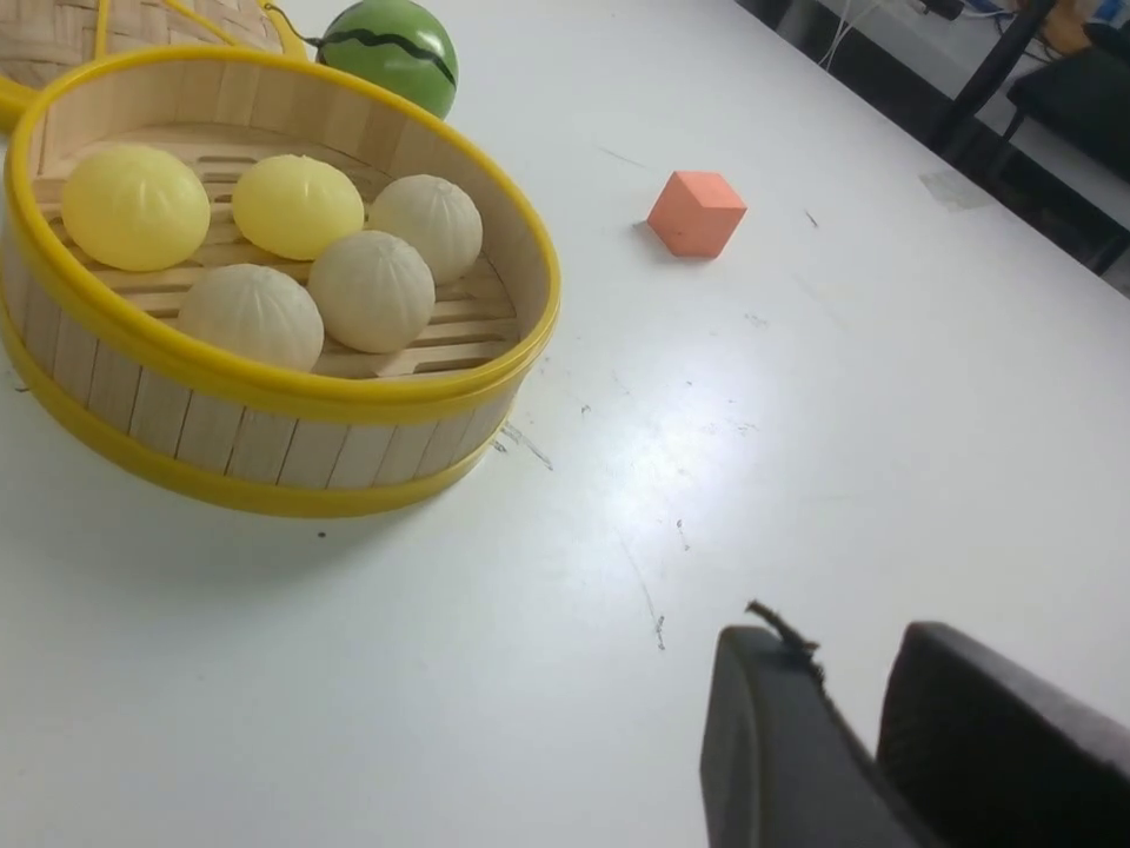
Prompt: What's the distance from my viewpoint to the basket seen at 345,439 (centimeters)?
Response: Approx. 37.0cm

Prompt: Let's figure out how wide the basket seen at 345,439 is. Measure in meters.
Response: Approx. 0.196m

